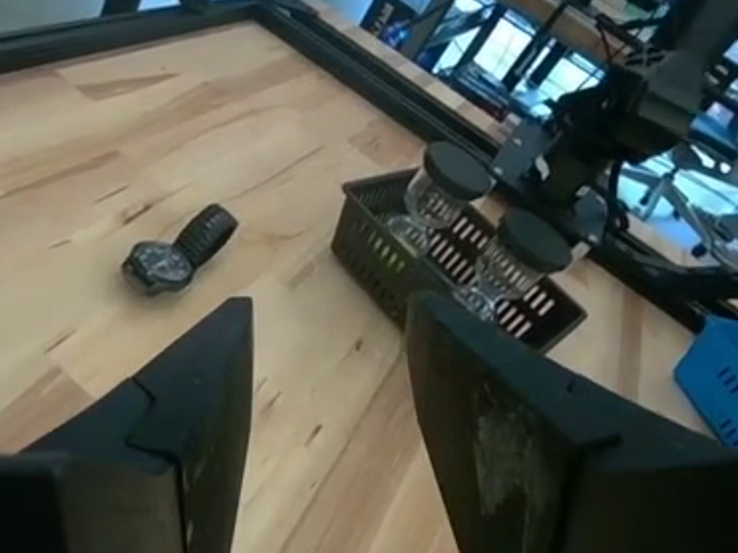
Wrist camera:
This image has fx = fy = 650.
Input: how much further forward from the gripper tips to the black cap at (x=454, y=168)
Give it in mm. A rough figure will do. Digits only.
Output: 284
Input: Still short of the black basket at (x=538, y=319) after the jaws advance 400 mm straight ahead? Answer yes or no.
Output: no
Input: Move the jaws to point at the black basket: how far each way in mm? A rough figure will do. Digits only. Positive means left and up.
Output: -168, -169
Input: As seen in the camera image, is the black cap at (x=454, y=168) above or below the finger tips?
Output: above
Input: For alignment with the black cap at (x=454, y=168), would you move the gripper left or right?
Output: right
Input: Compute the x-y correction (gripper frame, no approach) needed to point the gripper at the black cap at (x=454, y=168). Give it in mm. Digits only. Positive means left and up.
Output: -97, -57
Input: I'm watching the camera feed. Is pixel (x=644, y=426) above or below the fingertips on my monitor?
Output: below
